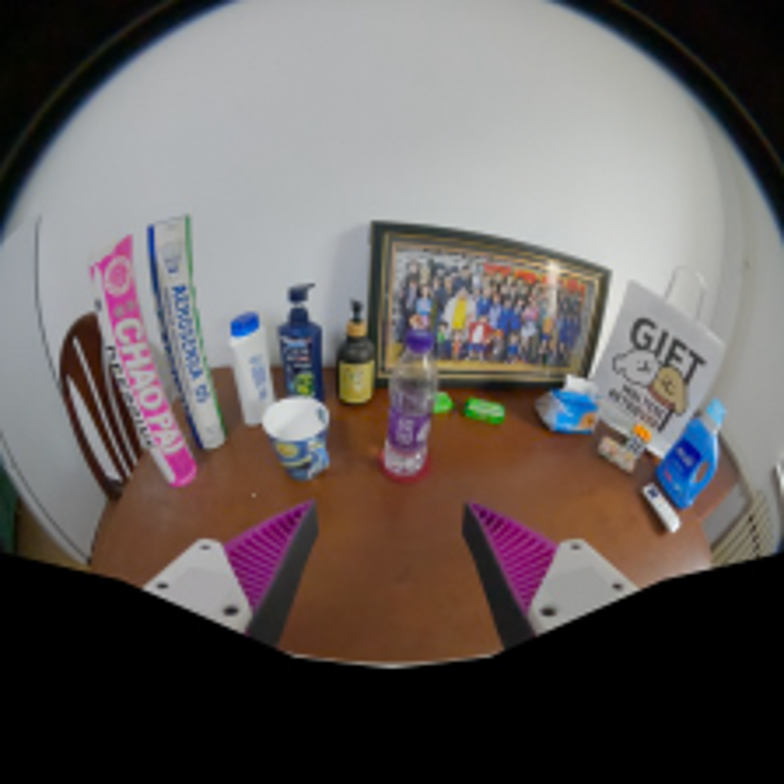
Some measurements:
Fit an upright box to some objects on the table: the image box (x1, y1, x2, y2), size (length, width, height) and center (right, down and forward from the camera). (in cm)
1. white paper cup: [262, 396, 329, 480]; [9.3, 8.9, 10.9]; [-14.2, 7.9, 43.9] cm

